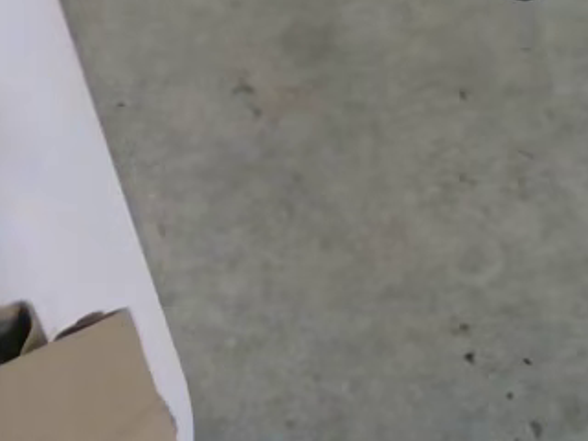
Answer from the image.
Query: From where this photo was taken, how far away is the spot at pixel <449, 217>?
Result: 52.1 centimeters.
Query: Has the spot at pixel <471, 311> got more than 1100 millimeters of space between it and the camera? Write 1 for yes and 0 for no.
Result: 0
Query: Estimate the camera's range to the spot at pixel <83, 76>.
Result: 49.7 centimeters.
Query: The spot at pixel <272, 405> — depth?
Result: 56.9 centimeters.
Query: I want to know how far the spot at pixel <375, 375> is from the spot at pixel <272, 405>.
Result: 8.2 centimeters.
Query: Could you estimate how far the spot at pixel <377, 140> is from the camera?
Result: 50.6 centimeters.
